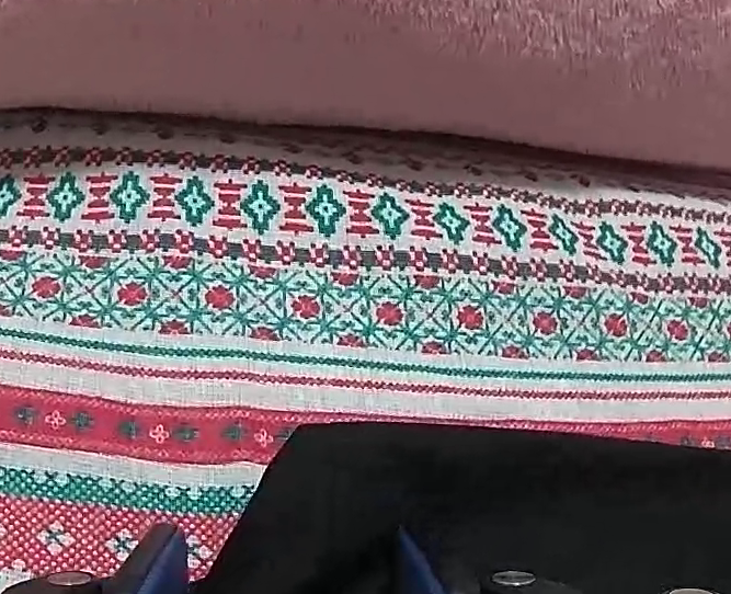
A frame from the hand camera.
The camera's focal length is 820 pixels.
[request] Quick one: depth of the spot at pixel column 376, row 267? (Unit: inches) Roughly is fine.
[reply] 8 in.
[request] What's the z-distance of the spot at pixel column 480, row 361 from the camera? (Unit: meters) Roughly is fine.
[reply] 0.20 m.
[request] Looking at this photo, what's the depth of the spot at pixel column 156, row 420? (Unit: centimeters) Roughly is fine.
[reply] 17 cm.
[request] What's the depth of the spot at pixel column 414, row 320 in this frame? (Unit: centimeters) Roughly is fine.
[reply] 20 cm.
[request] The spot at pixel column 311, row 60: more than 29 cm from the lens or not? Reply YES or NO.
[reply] NO.
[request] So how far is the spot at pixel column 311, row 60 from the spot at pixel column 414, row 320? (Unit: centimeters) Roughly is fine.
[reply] 8 cm.
